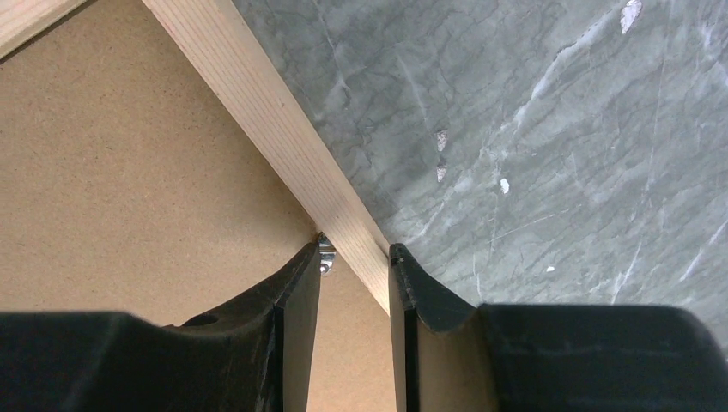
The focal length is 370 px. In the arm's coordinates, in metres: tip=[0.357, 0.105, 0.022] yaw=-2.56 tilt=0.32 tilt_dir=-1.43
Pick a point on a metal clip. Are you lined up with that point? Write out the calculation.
Metal clip: at (330, 249)
Spot straight below the gripper: (354, 240)
Offset right in the picture ≈ -0.011 m
Offset up in the picture ≈ -0.006 m
Picture right, in the arm's axes = (cos(yaw), sin(yaw)) = (cos(-2.56), sin(-2.56)) = (-0.836, -0.549)
Picture up, in the arm's axes = (-sin(yaw), cos(yaw)) = (0.549, -0.836)
Move = offset right × picture right + offset up × picture up = -0.011 × (-0.836, -0.549) + (-0.006) × (0.549, -0.836) = (0.006, 0.011) m
Target = tip + move = (0.357, 0.105) + (0.006, 0.011) = (0.363, 0.116) m
Distance to move = √(0.006² + 0.011²) = 0.013 m
Lined up (within 0.02 m)? 0.013 < 0.02, so yes
